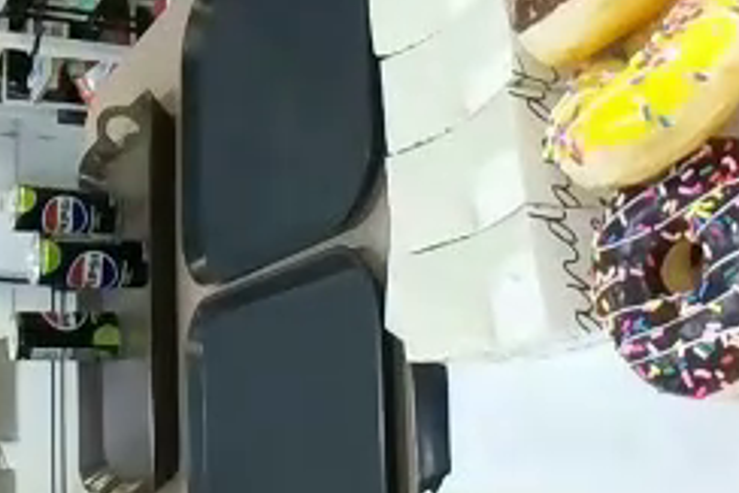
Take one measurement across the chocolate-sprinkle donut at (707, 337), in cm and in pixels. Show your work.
Physical size ≈ 8.0 cm
Edges: (690, 157), (701, 396)
Size in pixels = √((701 − 690)² + (396 − 157)²) = 239 px
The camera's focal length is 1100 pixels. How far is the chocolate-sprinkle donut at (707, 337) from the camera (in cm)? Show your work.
Distance from the camera = focal length × physical size / size in pixels = 1100 × 8.0 / 239 = 36.8 cm
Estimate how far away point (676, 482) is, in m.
0.388
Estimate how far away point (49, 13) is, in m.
3.050
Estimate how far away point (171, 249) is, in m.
0.937
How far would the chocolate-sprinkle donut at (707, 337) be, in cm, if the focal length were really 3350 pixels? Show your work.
Distance from the camera = focal length × physical size / size in pixels = 3350 × 8.0 / 239 = 112.1 cm
